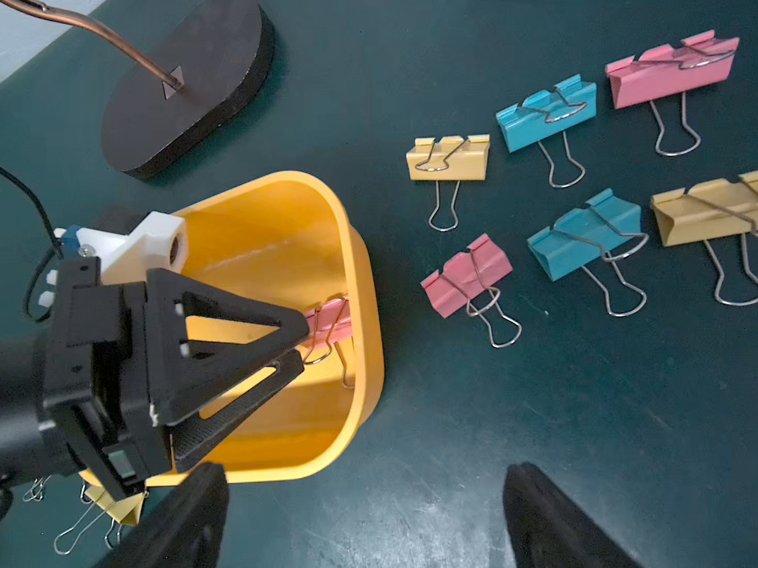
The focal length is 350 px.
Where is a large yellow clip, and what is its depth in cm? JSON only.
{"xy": [730, 207], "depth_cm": 17.1}
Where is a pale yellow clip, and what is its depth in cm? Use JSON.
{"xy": [448, 156], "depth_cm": 22.0}
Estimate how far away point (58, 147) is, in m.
0.459
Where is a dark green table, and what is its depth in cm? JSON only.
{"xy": [524, 413], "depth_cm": 20.8}
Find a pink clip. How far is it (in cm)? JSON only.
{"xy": [670, 74], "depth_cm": 19.9}
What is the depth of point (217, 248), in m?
0.294
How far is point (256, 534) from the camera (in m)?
0.260
